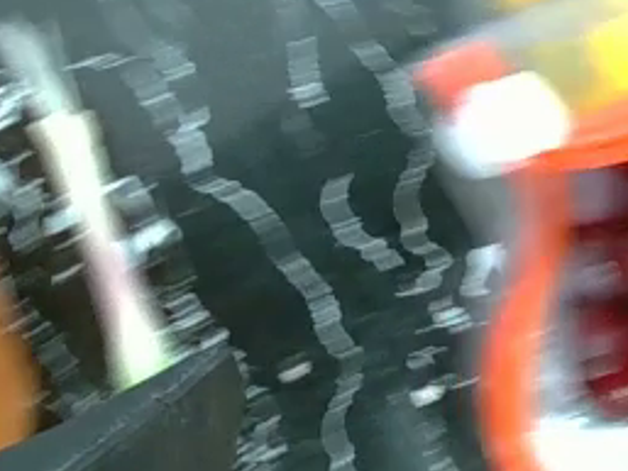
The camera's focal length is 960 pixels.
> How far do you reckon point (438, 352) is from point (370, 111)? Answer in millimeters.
Roughly 97 mm.
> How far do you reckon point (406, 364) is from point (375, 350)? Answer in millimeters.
Roughly 13 mm.
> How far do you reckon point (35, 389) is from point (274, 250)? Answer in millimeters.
Roughly 98 mm.
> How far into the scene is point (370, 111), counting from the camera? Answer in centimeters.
37.3 cm, roughly.
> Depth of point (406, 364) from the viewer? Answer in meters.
Looks like 0.352 m.
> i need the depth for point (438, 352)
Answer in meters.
Around 0.352 m.
